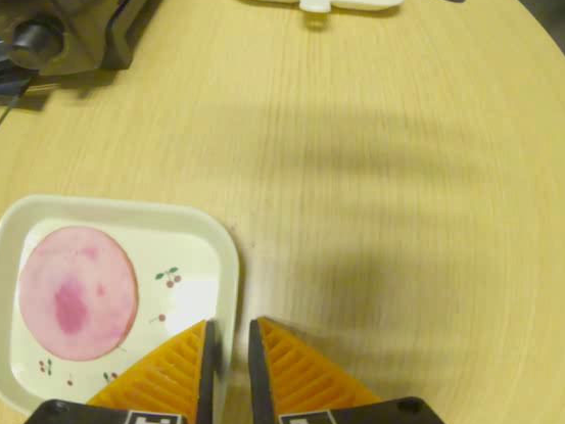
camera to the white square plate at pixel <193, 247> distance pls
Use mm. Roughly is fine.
159 millimetres.
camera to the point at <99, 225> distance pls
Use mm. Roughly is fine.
161 millimetres.
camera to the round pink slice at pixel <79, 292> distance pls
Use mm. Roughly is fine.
146 millimetres.
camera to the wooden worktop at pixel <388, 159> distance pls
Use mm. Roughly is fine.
178 millimetres.
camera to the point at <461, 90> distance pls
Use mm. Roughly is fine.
199 millimetres.
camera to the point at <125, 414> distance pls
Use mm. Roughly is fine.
62 millimetres.
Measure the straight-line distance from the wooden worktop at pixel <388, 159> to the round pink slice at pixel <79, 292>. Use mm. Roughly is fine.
190 millimetres.
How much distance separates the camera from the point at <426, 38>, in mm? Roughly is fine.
217 millimetres.
